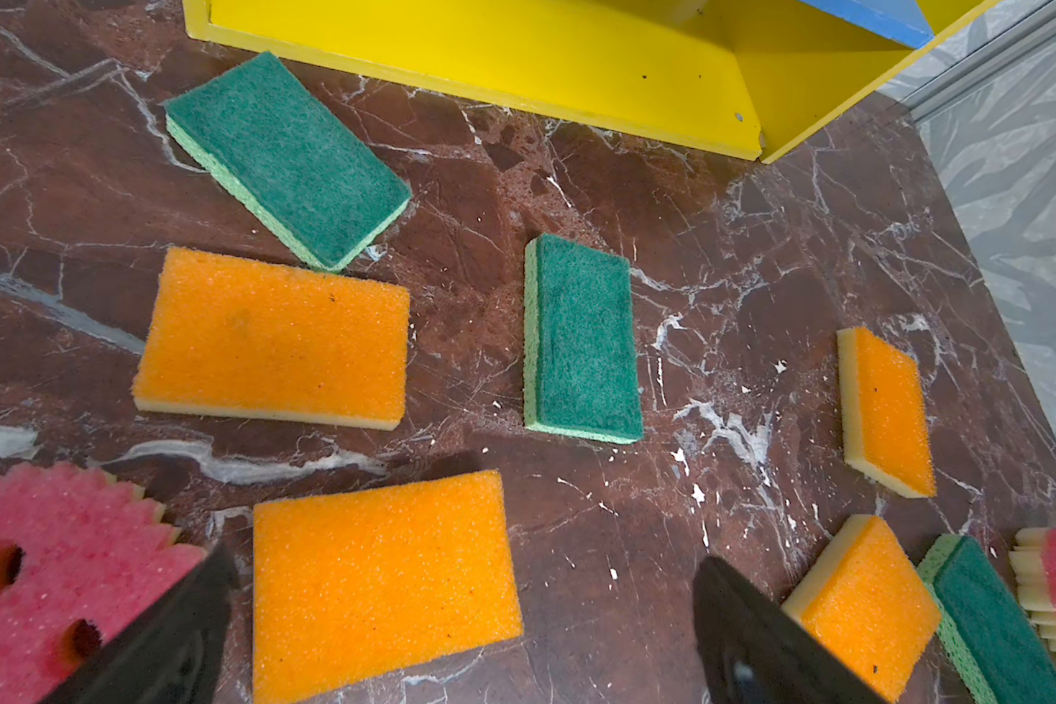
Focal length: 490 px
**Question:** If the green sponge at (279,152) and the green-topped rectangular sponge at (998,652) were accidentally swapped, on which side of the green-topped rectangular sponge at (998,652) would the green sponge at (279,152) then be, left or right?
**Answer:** Right

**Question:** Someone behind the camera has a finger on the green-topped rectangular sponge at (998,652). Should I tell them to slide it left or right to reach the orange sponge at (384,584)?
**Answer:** Left

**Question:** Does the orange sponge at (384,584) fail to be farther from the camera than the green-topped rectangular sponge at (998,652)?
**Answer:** Yes

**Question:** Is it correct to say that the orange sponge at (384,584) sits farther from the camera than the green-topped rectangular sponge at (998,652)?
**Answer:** No

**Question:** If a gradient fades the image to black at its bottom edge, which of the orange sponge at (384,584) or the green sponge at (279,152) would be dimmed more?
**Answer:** The orange sponge

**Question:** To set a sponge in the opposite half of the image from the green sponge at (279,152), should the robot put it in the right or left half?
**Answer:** Right

